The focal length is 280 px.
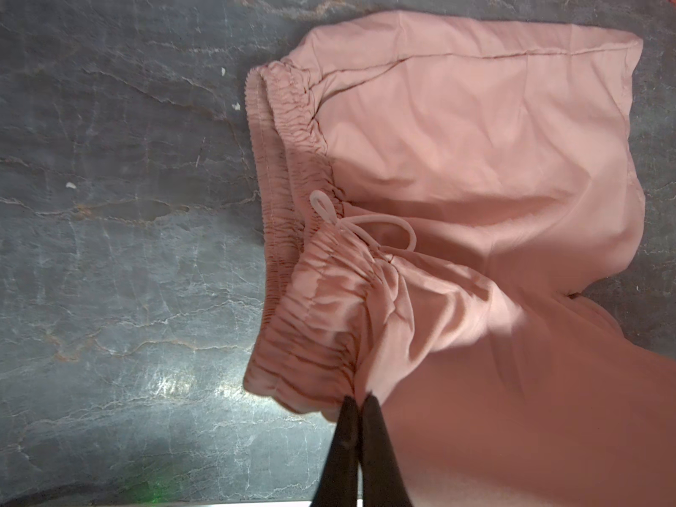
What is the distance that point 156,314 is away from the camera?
0.797 ft

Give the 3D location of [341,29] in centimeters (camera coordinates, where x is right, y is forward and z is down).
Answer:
(0.4, 26.4, -19.4)

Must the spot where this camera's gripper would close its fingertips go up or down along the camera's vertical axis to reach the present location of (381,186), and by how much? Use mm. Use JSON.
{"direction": "up", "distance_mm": 111}

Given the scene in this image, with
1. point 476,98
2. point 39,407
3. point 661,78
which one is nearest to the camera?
point 39,407

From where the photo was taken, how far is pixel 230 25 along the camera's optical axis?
25.7 centimetres

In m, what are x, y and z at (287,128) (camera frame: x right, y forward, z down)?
(-0.042, 0.244, -0.099)

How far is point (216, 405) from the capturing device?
9.97 inches

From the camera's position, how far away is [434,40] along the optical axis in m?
0.291

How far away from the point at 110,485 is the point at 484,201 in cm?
41.2

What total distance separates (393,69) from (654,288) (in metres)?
0.503

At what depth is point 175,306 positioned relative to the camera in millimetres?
246

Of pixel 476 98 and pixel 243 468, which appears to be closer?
pixel 243 468

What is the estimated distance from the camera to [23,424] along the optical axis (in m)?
0.222

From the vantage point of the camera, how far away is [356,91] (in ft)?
0.892

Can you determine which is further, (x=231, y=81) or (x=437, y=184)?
(x=437, y=184)

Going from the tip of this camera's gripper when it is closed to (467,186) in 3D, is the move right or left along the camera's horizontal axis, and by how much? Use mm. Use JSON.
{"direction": "right", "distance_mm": 138}

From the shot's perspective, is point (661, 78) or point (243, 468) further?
point (661, 78)

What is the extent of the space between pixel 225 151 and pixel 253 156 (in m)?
0.023

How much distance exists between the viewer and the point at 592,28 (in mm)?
352

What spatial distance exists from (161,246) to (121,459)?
0.518 ft

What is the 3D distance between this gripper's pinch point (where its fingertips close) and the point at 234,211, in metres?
0.207

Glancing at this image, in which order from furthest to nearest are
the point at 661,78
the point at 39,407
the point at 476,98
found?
1. the point at 661,78
2. the point at 476,98
3. the point at 39,407

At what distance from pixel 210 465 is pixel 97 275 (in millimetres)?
171

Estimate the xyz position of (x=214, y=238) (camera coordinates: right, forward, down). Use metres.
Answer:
(-0.105, 0.254, -0.012)

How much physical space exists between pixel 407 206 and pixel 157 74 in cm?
23.8

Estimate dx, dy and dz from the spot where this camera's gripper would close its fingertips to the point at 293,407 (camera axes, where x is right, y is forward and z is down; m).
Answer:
(-0.023, 0.018, 0.006)

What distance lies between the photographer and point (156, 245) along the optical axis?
243mm
